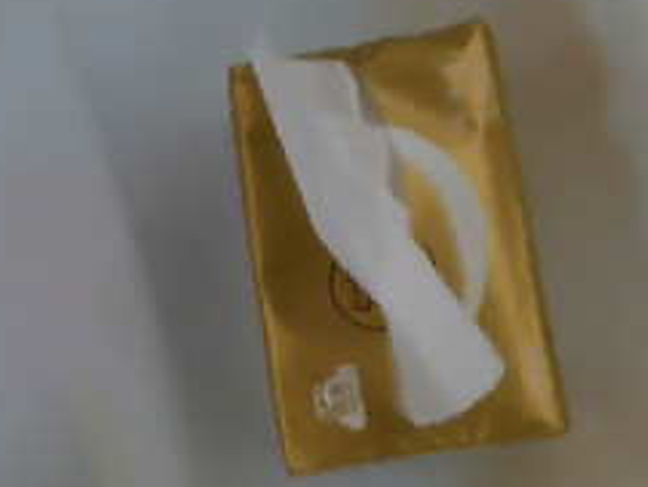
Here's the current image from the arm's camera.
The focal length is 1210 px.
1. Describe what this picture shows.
A gold tissue pack with a white tissue sticking out of it lies on a pale, blurry surface.
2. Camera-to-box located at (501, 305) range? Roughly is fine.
376 mm
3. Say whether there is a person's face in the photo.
No, there isn't.
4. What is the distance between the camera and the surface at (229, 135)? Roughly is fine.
447 mm
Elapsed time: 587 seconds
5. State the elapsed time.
587 seconds
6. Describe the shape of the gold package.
The gold package is rectangular.
